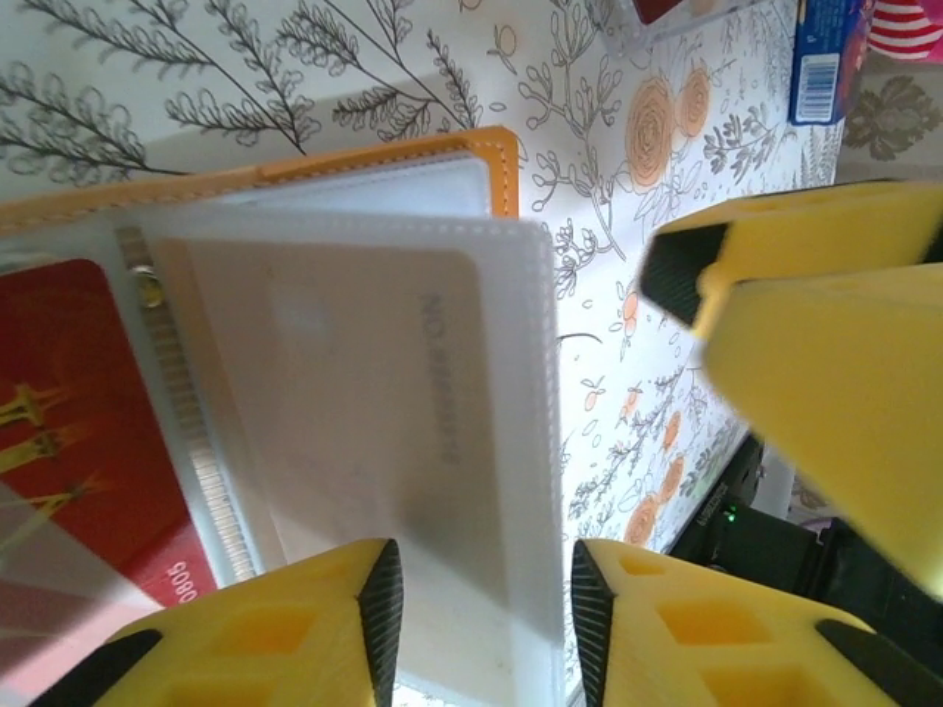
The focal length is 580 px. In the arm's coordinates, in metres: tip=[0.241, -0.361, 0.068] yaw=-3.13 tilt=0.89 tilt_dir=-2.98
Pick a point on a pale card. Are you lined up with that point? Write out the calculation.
Pale card: at (369, 383)
Spot straight below the gripper: (487, 564)
Offset right in the picture ≈ -0.013 m
Offset up in the picture ≈ 0.034 m
Picture right, in the arm's axes = (cos(yaw), sin(yaw)) = (cos(-3.13), sin(-3.13)) = (-1.000, -0.012)
Picture up, in the arm's axes = (-sin(yaw), cos(yaw)) = (0.012, -1.000)
Move = offset right × picture right + offset up × picture up = -0.013 × (-1.000, -0.012) + 0.034 × (0.012, -1.000) = (0.013, -0.034) m
Goal = tip + move = (0.241, -0.361) + (0.013, -0.034) = (0.254, -0.395) m
Length of the move = √(0.013² + (-0.034)²) = 0.036 m
Lined up (within 0.02 m)? 0.036 ≥ 0.02, so no
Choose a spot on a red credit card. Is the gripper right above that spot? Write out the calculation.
Red credit card: at (67, 427)
Spot straight below the gripper: (487, 564)
Offset right in the picture ≈ -0.041 m
Offset up in the picture ≈ 0.027 m
Picture right, in the arm's axes = (cos(yaw), sin(yaw)) = (cos(-3.13), sin(-3.13)) = (-1.000, -0.012)
Picture up, in the arm's axes = (-sin(yaw), cos(yaw)) = (0.012, -1.000)
Move = offset right × picture right + offset up × picture up = -0.041 × (-1.000, -0.012) + 0.027 × (0.012, -1.000) = (0.041, -0.027) m
Goal = tip + move = (0.241, -0.361) + (0.041, -0.027) = (0.282, -0.388) m
Length of the move = √(0.041² + (-0.027)²) = 0.049 m
Lined up (within 0.02 m)? 0.049 ≥ 0.02, so no
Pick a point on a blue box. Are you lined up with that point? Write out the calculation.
Blue box: at (825, 59)
Spot straight below the gripper: (487, 564)
Offset right in the picture ≈ 0.326 m
Offset up in the picture ≈ 0.110 m
Picture right, in the arm's axes = (cos(yaw), sin(yaw)) = (cos(-3.13), sin(-3.13)) = (-1.000, -0.012)
Picture up, in the arm's axes = (-sin(yaw), cos(yaw)) = (0.012, -1.000)
Move = offset right × picture right + offset up × picture up = 0.326 × (-1.000, -0.012) + 0.110 × (0.012, -1.000) = (-0.325, -0.114) m
Goal = tip + move = (0.241, -0.361) + (-0.325, -0.114) = (-0.084, -0.475) m
Length of the move = √((-0.325)² + (-0.114)²) = 0.344 m
Lined up (within 0.02 m)? 0.344 ≥ 0.02, so no
